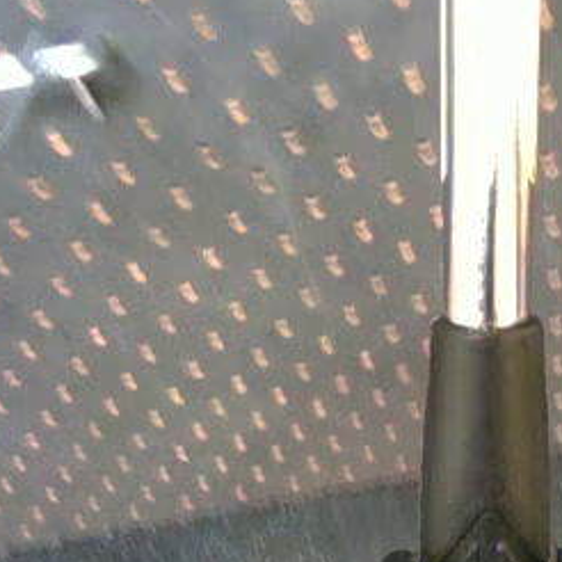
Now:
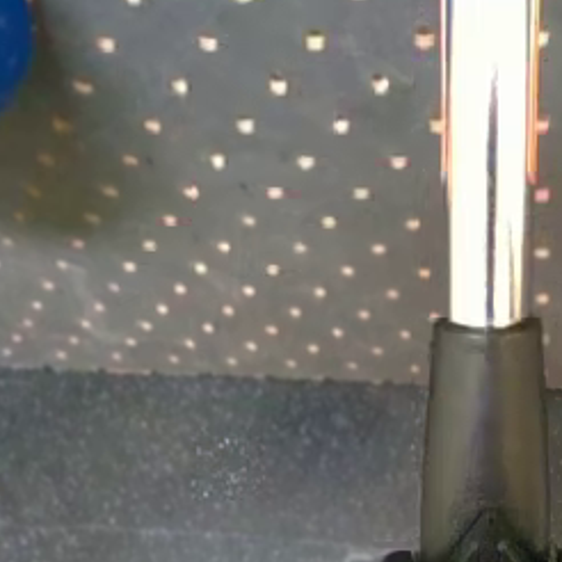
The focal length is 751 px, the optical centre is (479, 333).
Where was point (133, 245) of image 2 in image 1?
out of view
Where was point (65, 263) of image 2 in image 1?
out of view
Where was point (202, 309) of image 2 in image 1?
out of view
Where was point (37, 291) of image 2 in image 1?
out of view
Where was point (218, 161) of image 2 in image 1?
out of view
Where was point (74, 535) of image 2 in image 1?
out of view
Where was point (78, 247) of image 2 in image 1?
out of view
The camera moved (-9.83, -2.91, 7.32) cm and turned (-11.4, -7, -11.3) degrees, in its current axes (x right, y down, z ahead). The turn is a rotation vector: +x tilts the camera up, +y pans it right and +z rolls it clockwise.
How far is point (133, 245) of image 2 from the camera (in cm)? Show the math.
Same point in image 1: out of view, so can't triangulate
Estimated depth ≈ 24.8 cm
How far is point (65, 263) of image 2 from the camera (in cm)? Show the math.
Same point in image 1: out of view, so can't triangulate
Estimated depth ≈ 26.2 cm
